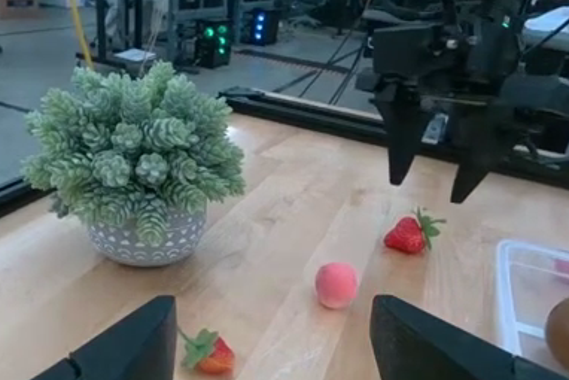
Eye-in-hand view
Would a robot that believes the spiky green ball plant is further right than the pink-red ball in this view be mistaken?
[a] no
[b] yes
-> [b] yes
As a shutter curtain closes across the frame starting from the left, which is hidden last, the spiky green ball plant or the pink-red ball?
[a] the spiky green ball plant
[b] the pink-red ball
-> [b] the pink-red ball
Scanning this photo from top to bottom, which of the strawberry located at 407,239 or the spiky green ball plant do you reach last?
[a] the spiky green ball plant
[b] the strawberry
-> [b] the strawberry
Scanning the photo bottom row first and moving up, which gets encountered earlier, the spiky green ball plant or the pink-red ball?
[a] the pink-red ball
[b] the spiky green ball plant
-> [a] the pink-red ball
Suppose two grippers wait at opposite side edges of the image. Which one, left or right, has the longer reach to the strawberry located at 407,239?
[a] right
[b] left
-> [b] left
